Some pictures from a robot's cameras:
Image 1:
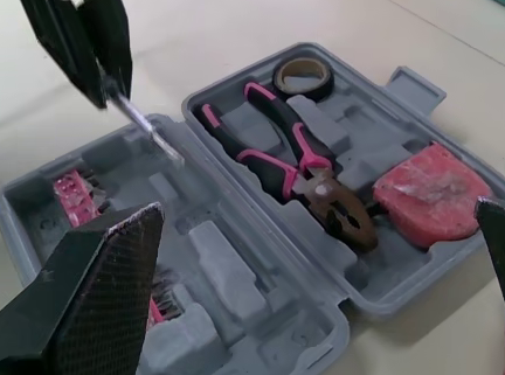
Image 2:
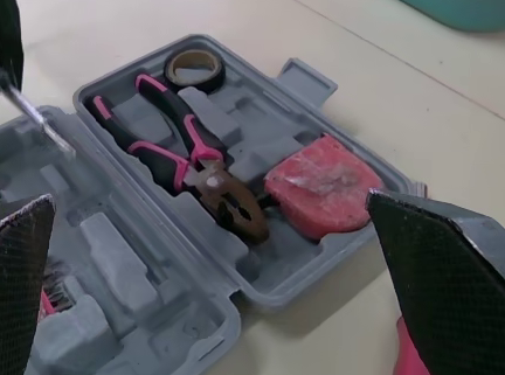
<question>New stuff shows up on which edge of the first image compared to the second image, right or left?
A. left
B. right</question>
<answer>A.</answer>
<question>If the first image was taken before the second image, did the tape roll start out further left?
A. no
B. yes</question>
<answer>A.</answer>
